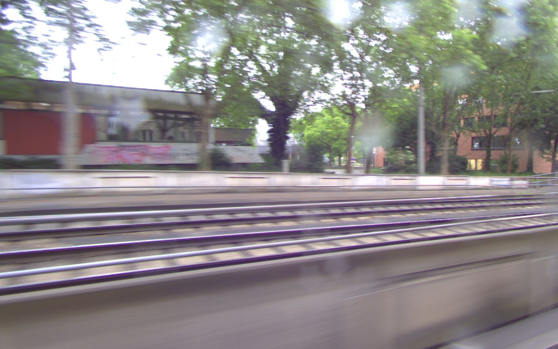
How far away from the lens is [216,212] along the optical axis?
399 inches

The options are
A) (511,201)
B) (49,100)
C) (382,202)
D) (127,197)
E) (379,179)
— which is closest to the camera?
(127,197)

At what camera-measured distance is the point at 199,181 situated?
12839 mm

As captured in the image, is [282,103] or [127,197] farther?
[282,103]

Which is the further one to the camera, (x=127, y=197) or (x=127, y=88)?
(x=127, y=88)

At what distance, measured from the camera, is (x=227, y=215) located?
33.5ft

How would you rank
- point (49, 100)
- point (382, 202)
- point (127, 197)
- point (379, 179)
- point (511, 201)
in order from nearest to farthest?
point (127, 197) < point (382, 202) < point (511, 201) < point (379, 179) < point (49, 100)

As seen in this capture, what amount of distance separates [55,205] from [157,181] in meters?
2.92

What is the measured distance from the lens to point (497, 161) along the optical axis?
4249 centimetres

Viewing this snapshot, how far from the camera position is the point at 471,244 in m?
6.49

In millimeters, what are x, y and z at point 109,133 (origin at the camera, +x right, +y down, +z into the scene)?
(-13448, -3163, 28523)

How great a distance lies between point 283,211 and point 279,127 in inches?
881

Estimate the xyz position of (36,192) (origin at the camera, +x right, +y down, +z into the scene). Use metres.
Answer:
(-7.03, 0.50, 10.63)

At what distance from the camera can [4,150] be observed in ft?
69.9

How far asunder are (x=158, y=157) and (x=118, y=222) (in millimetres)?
14873

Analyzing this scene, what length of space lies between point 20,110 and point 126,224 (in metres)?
21.4

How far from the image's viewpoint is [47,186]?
35.2 ft

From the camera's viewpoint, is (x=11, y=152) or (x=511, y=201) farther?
(x=11, y=152)

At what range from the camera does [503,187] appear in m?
20.3

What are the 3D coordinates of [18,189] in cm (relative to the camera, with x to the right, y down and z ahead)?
(-739, 42, 1044)

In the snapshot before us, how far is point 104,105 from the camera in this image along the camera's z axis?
22598 millimetres

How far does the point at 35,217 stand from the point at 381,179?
13596 millimetres

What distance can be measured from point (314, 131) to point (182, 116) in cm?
2698
